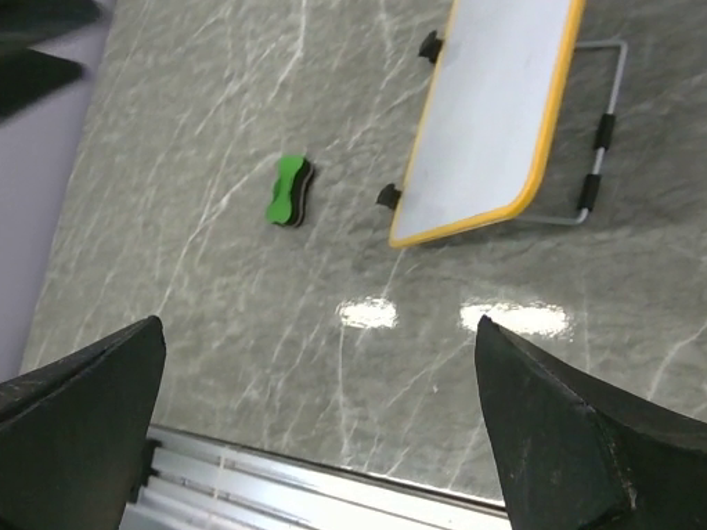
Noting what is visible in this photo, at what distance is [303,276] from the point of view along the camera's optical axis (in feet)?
1.769

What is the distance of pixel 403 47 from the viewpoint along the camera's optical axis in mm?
549

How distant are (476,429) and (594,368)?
95 millimetres

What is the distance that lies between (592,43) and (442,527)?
1.288ft

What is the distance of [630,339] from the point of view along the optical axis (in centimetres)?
36.8

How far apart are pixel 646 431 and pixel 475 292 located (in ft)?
1.196

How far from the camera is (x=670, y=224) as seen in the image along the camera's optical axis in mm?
373

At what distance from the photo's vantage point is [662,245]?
37.3 centimetres

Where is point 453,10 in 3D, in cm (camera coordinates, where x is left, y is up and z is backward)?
(-9.1, 23.3, -49.8)

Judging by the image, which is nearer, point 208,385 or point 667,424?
point 667,424

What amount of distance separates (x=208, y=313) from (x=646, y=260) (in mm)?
432

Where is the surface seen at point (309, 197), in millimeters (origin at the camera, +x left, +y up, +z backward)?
(46, 70, -564)

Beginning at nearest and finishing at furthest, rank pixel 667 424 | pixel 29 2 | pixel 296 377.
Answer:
pixel 667 424
pixel 29 2
pixel 296 377

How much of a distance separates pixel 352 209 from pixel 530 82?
252 millimetres

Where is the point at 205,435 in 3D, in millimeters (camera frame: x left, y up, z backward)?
(154, -176, -557)

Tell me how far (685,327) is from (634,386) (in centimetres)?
5.0

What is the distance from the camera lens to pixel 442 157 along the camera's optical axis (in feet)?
1.325

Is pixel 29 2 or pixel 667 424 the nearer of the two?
pixel 667 424

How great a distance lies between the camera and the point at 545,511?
9.9cm

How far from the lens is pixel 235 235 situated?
0.612 m

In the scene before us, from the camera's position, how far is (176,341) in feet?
2.034

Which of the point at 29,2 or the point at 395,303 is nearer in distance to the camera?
the point at 29,2

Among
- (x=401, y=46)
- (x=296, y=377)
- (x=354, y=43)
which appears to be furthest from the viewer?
(x=354, y=43)
